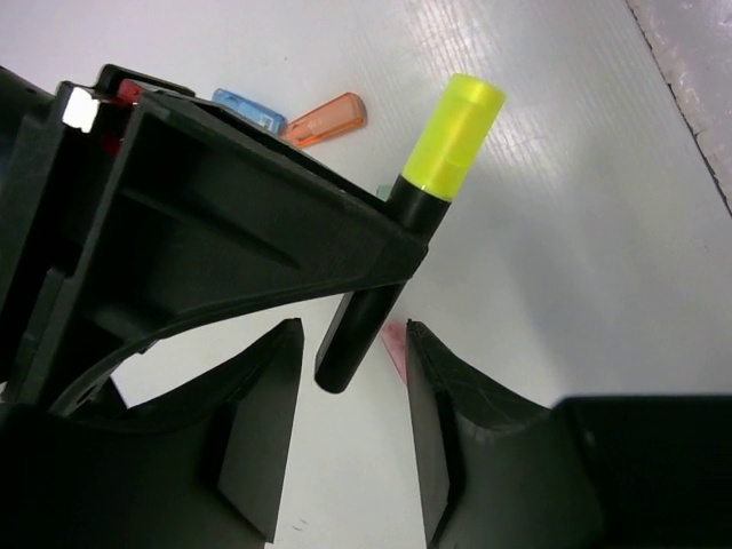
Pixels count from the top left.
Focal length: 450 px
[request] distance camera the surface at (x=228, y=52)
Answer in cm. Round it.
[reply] 42 centimetres
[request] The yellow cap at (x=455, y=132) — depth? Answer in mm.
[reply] 115 millimetres
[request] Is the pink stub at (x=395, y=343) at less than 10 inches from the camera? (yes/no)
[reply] no
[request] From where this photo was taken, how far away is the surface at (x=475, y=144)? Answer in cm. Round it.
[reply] 12 centimetres
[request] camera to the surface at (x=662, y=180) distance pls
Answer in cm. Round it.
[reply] 29 centimetres
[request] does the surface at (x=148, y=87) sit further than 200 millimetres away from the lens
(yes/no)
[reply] no
